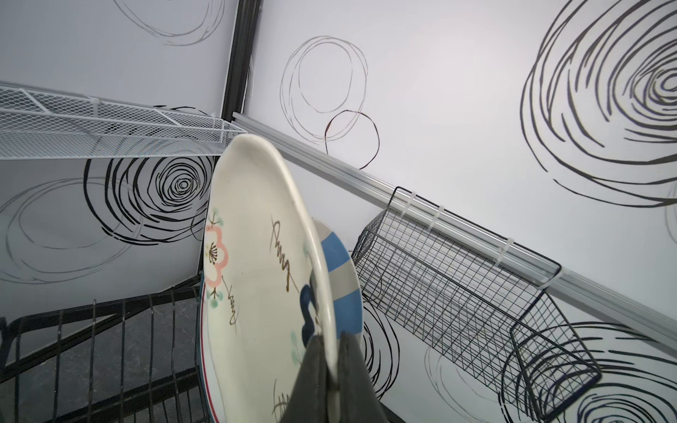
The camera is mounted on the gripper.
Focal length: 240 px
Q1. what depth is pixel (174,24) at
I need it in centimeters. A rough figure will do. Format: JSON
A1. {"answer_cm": 41}

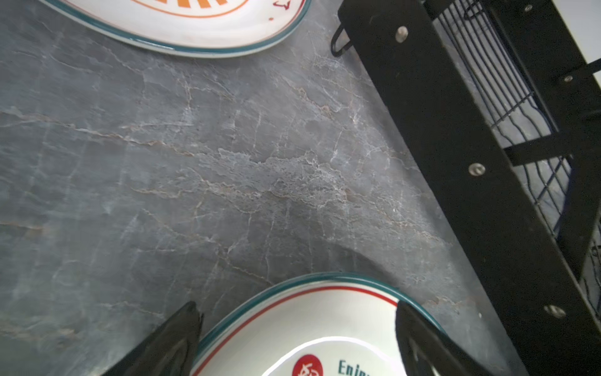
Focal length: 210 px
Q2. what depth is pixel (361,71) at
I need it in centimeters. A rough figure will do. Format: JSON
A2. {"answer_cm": 20}

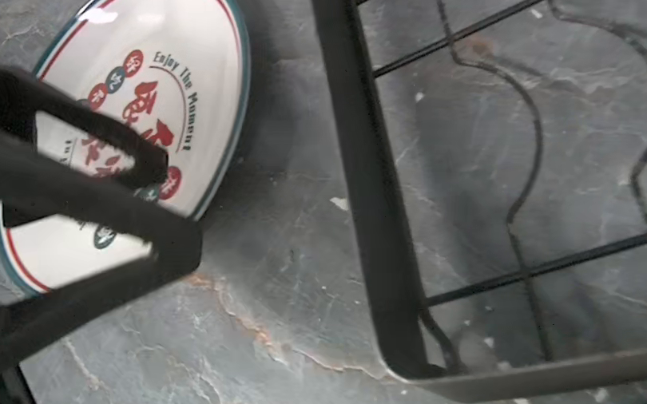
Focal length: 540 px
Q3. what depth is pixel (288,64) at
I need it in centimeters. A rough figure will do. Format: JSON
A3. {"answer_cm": 28}

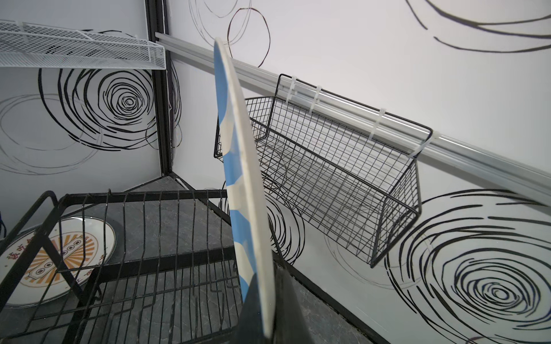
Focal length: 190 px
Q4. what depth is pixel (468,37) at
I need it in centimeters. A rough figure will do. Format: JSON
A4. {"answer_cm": 25}

